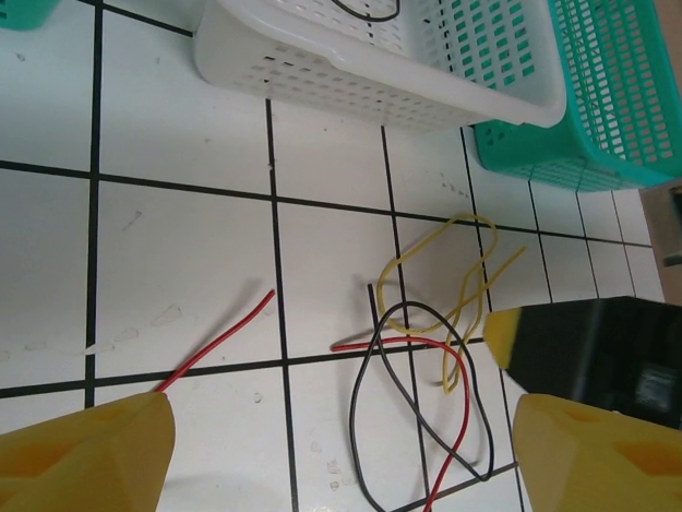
estimated depth of pixel <87, 80> - 22.0 cm
estimated depth of pixel <613, 200> - 57.0 cm
estimated depth of pixel <445, 262> - 34.9 cm
estimated depth of pixel <528, 467> - 8.8 cm
estimated depth of pixel <619, 104> - 49.6 cm
estimated depth of pixel <475, 86> - 23.5 cm
distance camera to pixel <475, 201> - 39.0 cm
3D distance between pixel <619, 104> and pixel <87, 80> - 53.5 cm
